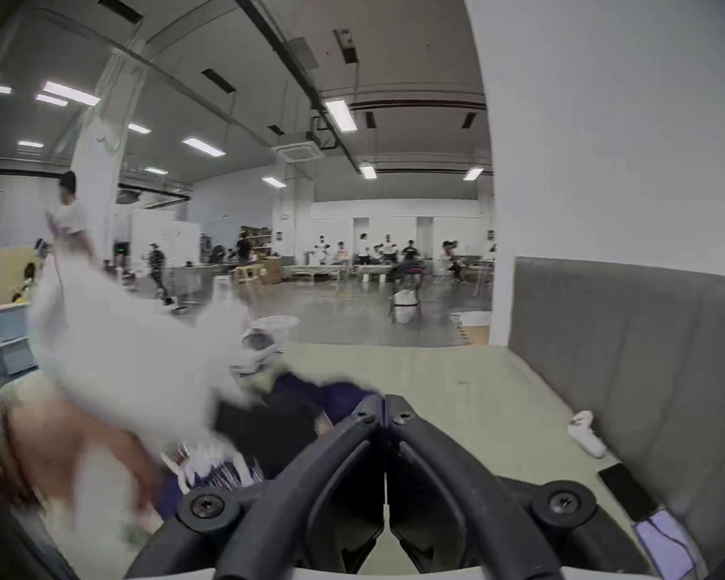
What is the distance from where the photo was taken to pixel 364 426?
0.08 metres

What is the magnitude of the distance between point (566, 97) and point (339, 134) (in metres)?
5.89

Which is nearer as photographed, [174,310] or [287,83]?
[174,310]

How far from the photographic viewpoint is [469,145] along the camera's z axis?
7289 mm

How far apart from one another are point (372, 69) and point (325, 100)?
1721 millimetres

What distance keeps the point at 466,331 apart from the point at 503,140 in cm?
207.3

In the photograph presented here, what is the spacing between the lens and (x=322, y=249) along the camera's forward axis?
7.75m

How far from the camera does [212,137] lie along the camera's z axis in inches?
226.35

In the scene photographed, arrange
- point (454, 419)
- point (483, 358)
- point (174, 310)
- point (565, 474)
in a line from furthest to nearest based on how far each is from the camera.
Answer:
point (174, 310) > point (483, 358) > point (454, 419) > point (565, 474)

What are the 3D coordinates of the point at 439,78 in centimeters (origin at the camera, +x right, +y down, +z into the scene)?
(161.5, -478.4, 431.7)

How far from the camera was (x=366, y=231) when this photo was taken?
24.574 ft

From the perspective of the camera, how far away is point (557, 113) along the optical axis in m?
0.54

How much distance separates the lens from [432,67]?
406.9 cm

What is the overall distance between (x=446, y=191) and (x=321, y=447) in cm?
818.9

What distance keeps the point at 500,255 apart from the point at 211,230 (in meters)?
9.18

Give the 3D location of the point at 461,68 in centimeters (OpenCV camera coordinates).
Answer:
(205.2, -487.6, 394.3)

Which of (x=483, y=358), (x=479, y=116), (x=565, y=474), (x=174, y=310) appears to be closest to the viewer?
(x=565, y=474)

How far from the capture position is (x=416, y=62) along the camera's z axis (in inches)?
159.02

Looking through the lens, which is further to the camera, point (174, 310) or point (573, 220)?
point (174, 310)

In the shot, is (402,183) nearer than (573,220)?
No

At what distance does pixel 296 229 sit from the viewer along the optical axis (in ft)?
25.75

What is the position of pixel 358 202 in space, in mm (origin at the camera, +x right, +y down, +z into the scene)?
(-156, -2646, 7541)

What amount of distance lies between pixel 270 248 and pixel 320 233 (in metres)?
1.71
